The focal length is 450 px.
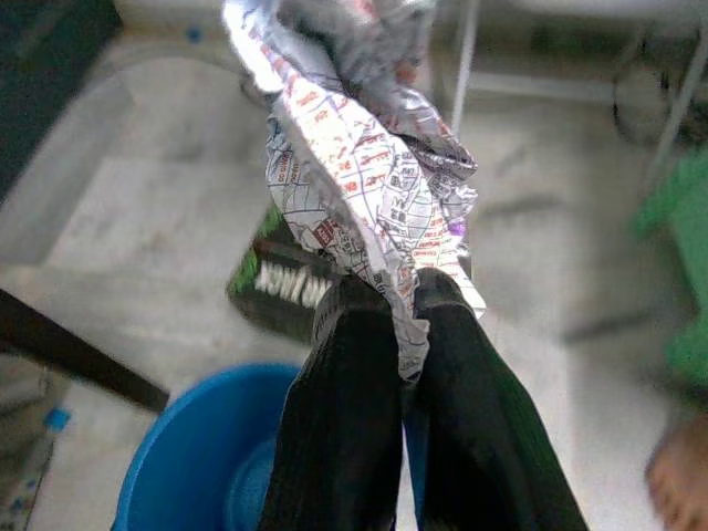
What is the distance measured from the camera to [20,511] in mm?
661

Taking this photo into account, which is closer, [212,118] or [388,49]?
[388,49]

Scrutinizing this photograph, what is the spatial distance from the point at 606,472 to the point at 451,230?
0.70m

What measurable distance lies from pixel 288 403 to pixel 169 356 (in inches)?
30.74

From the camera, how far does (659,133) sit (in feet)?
3.03

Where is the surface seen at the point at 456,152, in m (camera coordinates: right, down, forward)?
(0.024, -0.027, 0.108)

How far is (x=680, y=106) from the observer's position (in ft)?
2.69

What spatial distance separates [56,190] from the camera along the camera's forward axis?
0.93 metres

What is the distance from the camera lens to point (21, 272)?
2.810 feet

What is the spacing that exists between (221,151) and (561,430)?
2.702 ft

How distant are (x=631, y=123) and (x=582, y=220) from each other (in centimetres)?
27.6

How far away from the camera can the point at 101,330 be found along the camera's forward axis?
798 mm

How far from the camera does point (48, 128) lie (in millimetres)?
999

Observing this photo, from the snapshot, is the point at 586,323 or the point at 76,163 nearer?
the point at 586,323

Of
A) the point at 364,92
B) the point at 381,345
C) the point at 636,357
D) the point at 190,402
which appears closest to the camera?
the point at 381,345

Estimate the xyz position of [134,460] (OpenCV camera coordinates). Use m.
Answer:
(-0.218, 0.195, 0.447)

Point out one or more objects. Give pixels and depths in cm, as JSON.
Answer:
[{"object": "crumpled printed wrapper", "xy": [364, 155], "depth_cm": 7.4}]

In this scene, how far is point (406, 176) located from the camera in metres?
0.08
